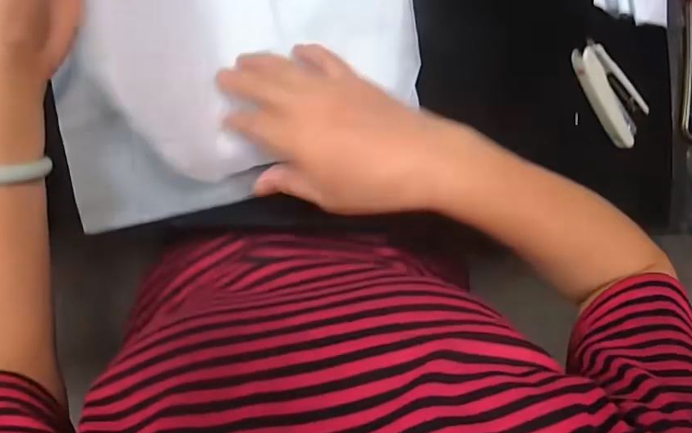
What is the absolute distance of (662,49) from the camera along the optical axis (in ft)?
1.511

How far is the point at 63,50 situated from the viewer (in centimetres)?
28.4

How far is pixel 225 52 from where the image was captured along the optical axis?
0.348 meters

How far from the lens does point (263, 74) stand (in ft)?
1.060

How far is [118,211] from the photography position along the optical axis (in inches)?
13.79
